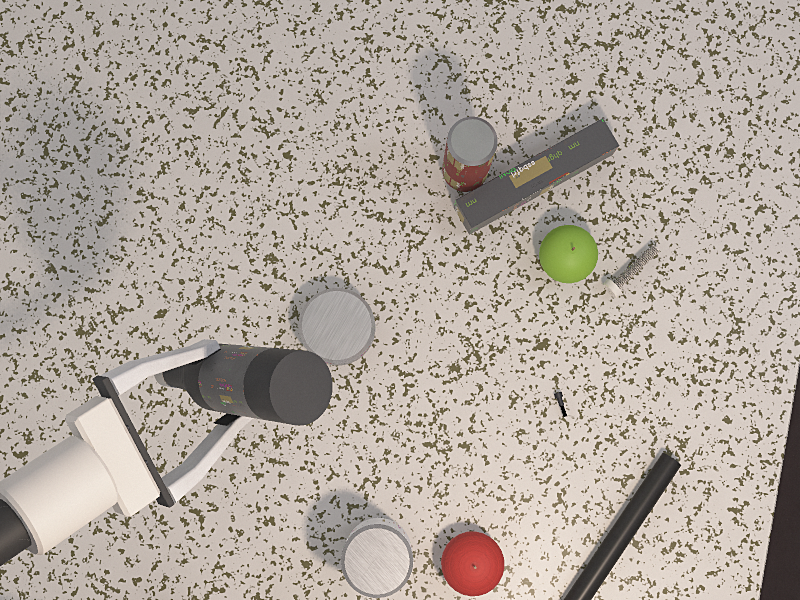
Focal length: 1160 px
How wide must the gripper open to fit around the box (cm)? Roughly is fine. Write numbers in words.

four centimetres

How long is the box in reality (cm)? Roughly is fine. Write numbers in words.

twenty centimetres

